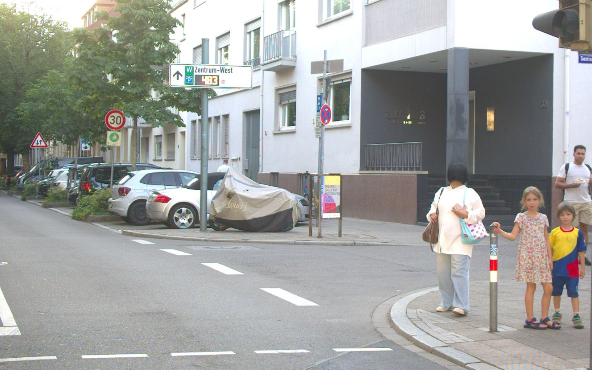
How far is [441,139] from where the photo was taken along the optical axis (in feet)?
94.6

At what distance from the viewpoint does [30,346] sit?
8582 millimetres

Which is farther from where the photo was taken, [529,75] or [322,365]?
[529,75]

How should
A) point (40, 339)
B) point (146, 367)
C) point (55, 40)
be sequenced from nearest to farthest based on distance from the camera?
point (146, 367) → point (40, 339) → point (55, 40)

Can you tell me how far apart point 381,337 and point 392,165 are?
19061 millimetres

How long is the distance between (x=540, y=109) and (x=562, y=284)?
51.6ft

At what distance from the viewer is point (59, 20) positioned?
61.4 metres

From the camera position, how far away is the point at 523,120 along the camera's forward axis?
25574mm

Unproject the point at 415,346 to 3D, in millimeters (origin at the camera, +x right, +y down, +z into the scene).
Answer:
(1059, 1424, 9190)

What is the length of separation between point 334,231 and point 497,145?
5777 mm

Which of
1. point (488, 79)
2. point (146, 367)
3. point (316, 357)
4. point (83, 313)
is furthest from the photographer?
point (488, 79)

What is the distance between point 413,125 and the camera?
1125 inches

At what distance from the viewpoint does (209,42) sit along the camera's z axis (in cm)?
4617

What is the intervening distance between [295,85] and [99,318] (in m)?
24.6

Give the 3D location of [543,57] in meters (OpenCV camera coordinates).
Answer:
(5.78, -2.86, 24.51)

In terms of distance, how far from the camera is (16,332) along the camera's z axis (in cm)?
936

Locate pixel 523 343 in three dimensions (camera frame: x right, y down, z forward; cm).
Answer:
(198, 139, 910)

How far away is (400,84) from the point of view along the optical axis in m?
28.4

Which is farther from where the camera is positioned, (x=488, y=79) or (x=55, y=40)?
(x=55, y=40)

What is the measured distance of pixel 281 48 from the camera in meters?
34.4

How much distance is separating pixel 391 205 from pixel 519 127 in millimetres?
3703

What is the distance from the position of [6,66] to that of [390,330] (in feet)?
191

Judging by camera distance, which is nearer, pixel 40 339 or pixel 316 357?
pixel 316 357
